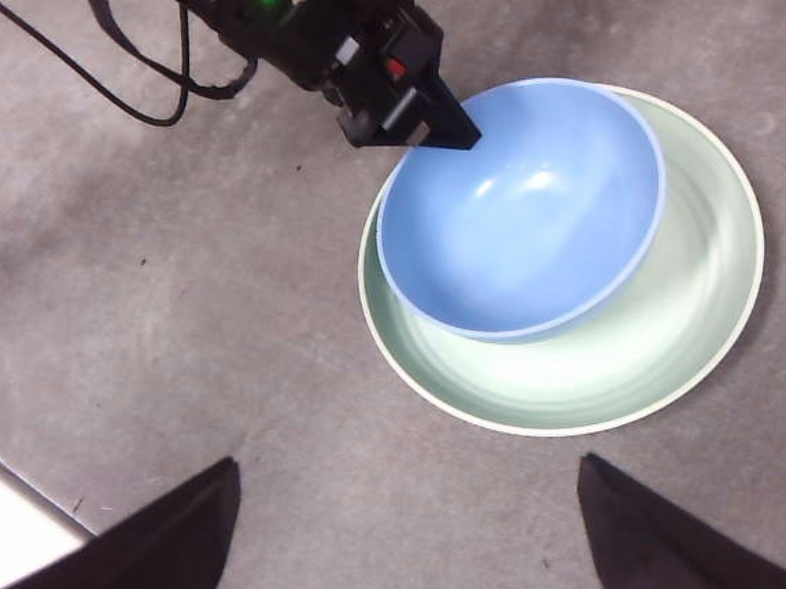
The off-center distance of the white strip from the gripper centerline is 0.241 metres left.
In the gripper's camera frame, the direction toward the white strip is down.
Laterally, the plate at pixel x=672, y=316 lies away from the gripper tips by 0.131 metres right.
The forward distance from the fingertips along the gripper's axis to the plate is 0.186 metres.
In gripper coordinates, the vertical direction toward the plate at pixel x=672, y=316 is down.
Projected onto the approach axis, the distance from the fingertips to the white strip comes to 0.189 metres.
